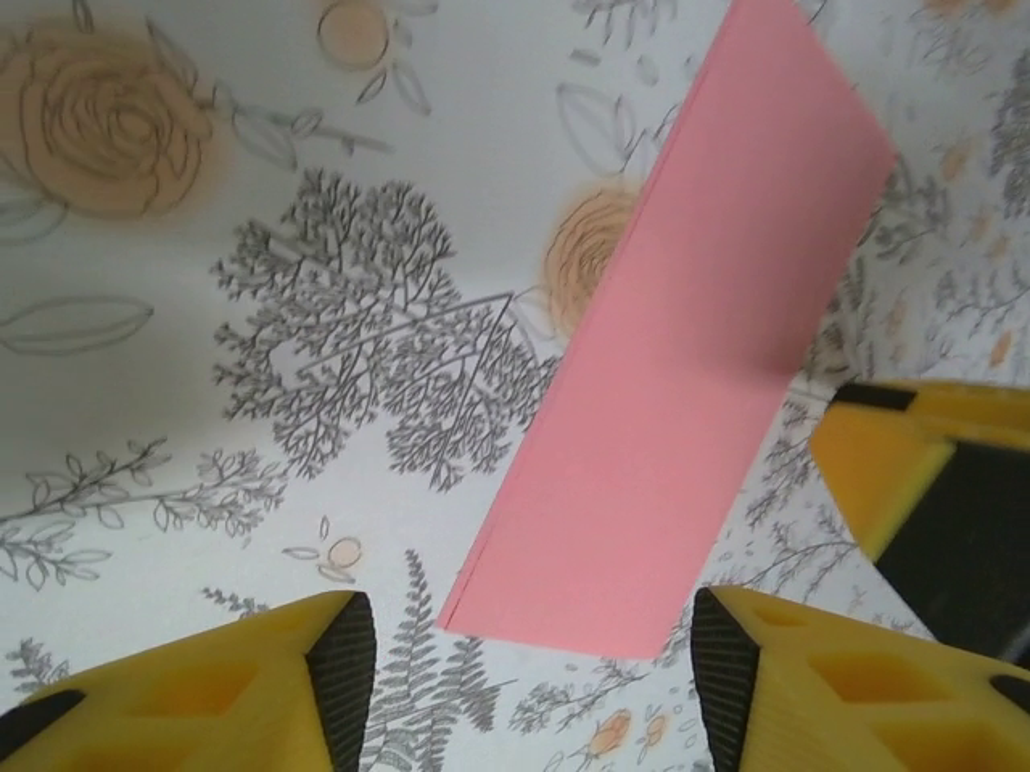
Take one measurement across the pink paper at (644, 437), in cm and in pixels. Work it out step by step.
Actual size ≈ 19.3 cm
Opposite edges: (545, 645), (827, 57)
Size in the image = √((827 − 545)² + (645 − 57)²) = 652 px
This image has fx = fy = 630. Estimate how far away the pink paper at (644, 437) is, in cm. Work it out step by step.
Distance from the camera = focal length × actual size ÷ size in the image = 630 × 19.3 ÷ 652 = 18.6 cm
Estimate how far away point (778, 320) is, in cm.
20.6
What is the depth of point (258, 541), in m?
0.125
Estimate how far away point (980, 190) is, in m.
0.264
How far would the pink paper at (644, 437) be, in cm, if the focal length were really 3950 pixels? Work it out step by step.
Distance from the camera = focal length × actual size ÷ size in the image = 3950 × 19.3 ÷ 652 = 116.9 cm
